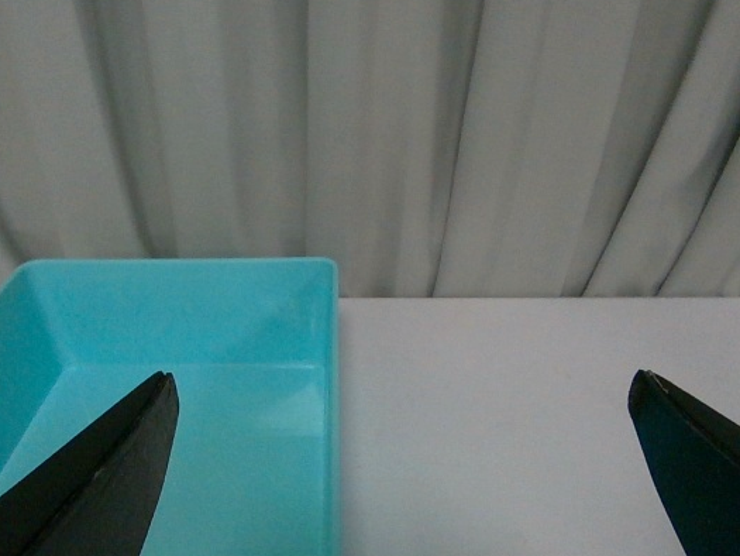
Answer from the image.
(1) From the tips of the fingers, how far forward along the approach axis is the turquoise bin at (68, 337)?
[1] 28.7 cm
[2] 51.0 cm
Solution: [1] 28.7 cm
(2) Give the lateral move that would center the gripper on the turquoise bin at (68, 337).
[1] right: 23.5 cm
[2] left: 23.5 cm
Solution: [2] left: 23.5 cm
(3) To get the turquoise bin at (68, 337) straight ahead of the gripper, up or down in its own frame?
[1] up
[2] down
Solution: [2] down
